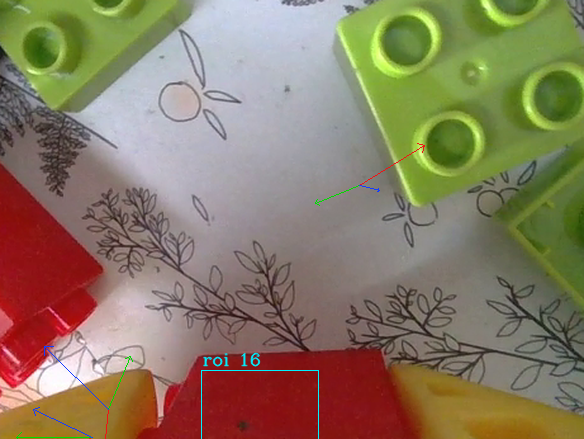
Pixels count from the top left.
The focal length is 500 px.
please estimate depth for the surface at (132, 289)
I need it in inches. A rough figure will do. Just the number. 4
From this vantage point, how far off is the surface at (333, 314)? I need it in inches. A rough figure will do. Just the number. 4
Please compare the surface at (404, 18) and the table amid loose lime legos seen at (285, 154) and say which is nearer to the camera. surface at (404, 18)
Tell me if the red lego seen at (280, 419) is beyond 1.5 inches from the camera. yes
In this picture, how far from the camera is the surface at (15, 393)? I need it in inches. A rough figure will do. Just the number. 4
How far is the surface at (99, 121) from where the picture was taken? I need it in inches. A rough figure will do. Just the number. 4
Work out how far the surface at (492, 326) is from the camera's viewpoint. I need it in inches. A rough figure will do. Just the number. 4
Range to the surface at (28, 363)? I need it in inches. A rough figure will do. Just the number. 3
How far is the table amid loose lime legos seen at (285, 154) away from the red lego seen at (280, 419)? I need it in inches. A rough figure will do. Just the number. 2
